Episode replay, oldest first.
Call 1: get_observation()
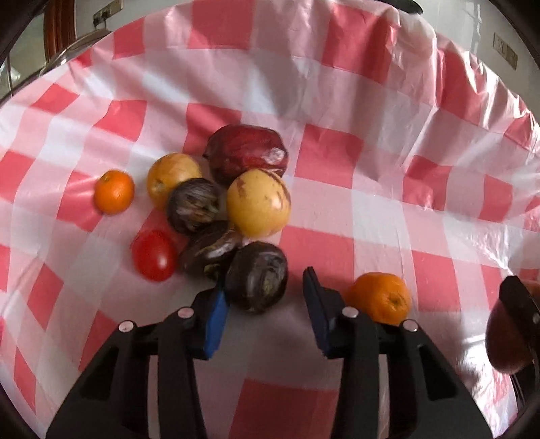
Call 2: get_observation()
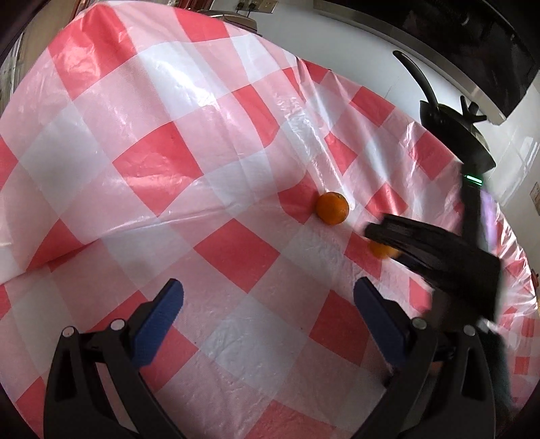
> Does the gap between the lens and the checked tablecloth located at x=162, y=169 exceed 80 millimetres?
Yep.
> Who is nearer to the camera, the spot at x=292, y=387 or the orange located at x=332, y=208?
The spot at x=292, y=387.
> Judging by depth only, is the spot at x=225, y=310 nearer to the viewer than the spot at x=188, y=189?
Yep.
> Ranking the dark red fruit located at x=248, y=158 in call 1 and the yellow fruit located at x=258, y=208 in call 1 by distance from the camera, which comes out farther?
The dark red fruit.
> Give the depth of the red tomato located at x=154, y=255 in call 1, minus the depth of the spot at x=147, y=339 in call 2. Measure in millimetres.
45 millimetres.
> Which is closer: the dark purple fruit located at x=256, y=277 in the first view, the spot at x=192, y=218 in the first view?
The dark purple fruit located at x=256, y=277 in the first view.
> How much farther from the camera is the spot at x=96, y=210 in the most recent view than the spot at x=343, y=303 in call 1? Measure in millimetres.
26 millimetres.
